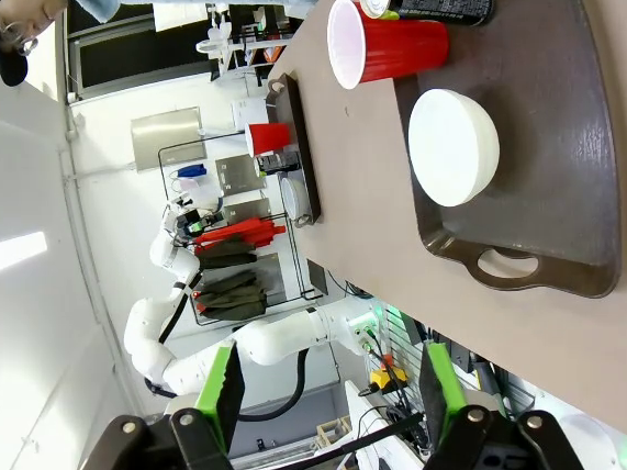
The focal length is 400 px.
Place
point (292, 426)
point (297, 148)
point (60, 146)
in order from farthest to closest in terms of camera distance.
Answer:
point (292, 426) → point (60, 146) → point (297, 148)

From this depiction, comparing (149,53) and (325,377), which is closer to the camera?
(149,53)

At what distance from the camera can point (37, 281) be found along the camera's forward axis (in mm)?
2786

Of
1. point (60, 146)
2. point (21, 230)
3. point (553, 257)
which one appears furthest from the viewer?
point (60, 146)

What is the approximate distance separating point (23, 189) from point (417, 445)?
344.4cm

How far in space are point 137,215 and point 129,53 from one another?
1887 millimetres

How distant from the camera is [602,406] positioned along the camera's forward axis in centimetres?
26.9

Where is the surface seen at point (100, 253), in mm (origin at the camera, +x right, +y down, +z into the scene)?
(-2348, 181, 3967)

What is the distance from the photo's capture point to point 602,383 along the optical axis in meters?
0.270

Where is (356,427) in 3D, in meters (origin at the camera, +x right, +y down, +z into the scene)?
(0.153, 0.697, 1.324)

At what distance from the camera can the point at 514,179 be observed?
34.3 centimetres

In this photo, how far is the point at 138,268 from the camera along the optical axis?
13.389ft

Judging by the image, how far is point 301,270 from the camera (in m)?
5.005

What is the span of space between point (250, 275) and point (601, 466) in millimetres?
4708

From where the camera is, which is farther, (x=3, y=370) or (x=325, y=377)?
(x=325, y=377)

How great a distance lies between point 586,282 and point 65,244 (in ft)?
13.593

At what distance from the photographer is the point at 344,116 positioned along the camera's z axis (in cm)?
71.1

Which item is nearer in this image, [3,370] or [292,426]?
[3,370]

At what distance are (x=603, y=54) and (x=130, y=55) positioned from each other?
4.767 meters

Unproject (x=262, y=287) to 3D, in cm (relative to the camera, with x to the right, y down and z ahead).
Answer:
(-63.6, 65.2, 494.8)

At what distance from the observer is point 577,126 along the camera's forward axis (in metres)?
0.258

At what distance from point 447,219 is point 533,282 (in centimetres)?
17.2

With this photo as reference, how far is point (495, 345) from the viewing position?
16.67 inches
